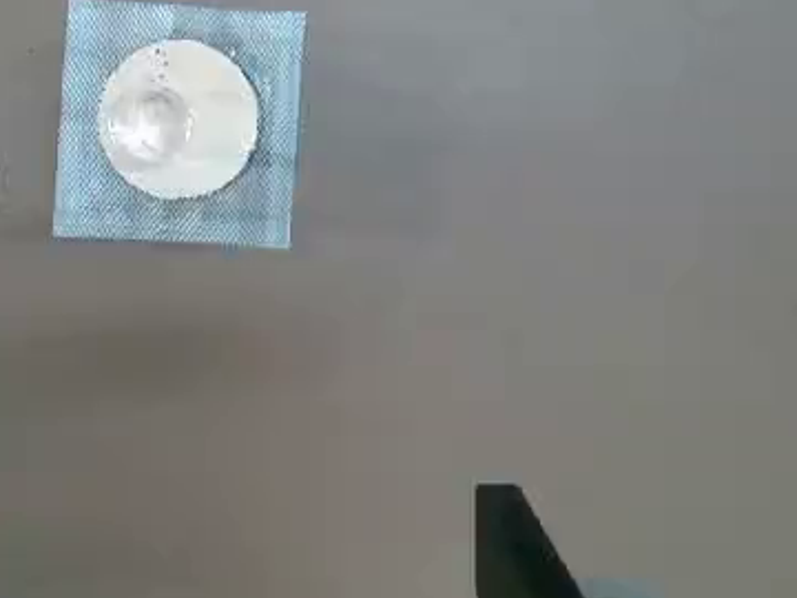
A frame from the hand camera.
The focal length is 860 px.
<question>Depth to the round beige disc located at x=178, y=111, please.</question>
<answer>I'd estimate 17.5 inches.</answer>
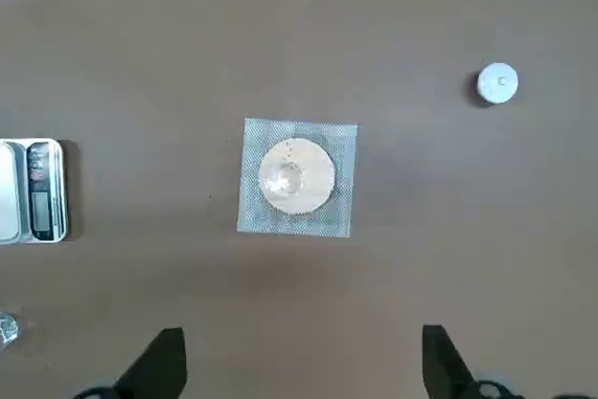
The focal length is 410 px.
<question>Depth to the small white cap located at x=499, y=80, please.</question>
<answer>I'd estimate 20.7 inches.</answer>
